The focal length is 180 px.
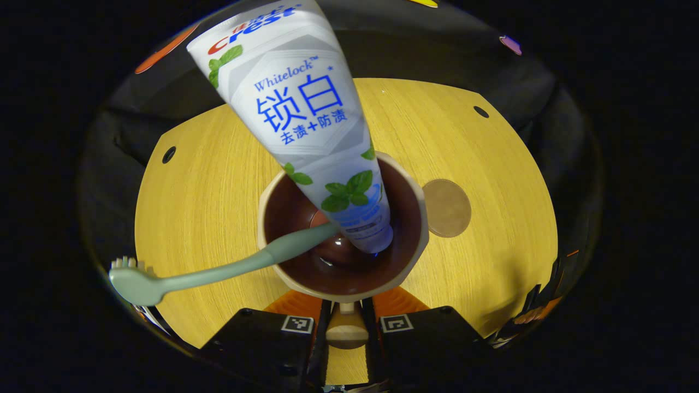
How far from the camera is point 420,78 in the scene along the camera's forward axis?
30.9 centimetres

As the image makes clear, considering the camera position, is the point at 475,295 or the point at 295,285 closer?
the point at 295,285

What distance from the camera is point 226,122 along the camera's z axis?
10.19 inches

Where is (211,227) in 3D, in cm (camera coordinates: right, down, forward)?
(-19.9, 4.4, 19.3)

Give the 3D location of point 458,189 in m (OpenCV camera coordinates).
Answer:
(0.163, -0.019, 0.220)

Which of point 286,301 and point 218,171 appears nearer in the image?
point 286,301

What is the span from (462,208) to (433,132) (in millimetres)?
153

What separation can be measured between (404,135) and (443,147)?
0.228 ft

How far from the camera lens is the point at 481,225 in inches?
8.04

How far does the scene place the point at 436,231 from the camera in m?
0.201

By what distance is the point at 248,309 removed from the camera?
6.9 centimetres

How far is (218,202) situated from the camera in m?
0.205

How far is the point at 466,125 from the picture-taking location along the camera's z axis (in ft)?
0.878

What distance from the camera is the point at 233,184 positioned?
215 millimetres

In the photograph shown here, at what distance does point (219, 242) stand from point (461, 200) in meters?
0.348

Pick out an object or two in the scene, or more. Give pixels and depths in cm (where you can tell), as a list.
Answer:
- toothbrush (218,270)
- cup (341,283)
- toothpaste (306,120)
- coaster (446,208): 21.1 cm

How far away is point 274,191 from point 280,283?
0.148 m

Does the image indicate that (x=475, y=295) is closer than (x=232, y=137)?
Yes
